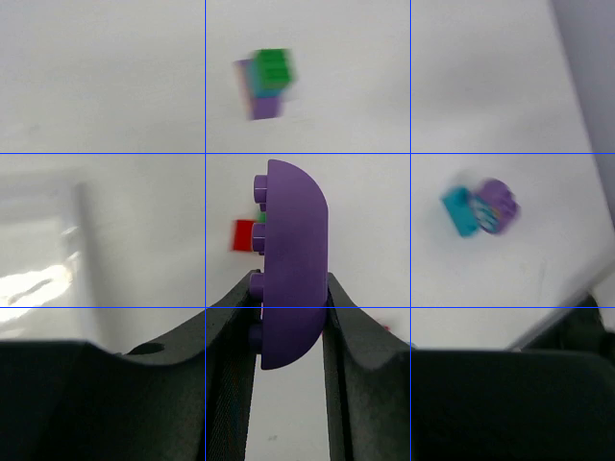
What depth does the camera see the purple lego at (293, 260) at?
11.4 cm

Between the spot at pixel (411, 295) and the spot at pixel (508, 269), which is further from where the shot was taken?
the spot at pixel (508, 269)

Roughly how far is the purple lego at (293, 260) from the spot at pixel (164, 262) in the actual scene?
27.1 cm

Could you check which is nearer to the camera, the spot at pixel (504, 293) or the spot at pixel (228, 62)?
the spot at pixel (228, 62)

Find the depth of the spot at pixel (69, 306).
31.5 cm

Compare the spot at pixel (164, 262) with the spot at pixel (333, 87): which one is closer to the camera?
the spot at pixel (164, 262)

